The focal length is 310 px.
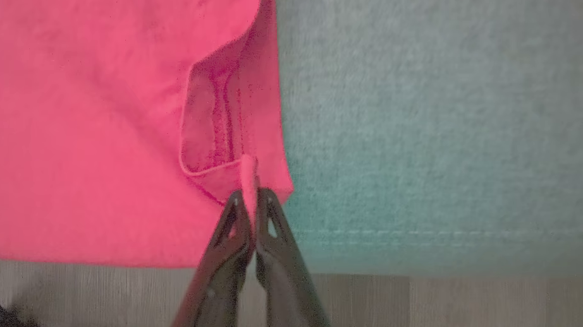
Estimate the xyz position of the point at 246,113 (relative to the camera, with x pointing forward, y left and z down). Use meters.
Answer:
(0.126, 0.018, -0.020)

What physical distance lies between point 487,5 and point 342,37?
0.052 m

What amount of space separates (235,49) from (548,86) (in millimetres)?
115

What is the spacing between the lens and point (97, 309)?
51.9cm

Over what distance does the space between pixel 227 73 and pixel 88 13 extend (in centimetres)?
7.3

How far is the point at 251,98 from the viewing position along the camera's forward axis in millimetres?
126

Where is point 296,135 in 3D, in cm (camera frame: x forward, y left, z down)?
(13.4, -0.2, -1.2)

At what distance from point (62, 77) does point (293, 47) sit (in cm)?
10.7

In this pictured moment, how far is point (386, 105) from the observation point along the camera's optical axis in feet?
0.422

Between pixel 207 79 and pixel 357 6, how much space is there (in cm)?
6.6

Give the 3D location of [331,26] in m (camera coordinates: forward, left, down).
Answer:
(0.127, -0.016, -0.056)

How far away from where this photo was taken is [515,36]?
121 mm

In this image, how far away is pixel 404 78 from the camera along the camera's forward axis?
12.7 cm

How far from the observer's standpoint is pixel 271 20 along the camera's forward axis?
5.06 inches

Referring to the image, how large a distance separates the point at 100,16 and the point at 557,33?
18.2 cm

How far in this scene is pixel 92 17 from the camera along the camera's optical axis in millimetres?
128

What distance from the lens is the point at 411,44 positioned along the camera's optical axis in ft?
0.409

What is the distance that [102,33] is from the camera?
12.8cm
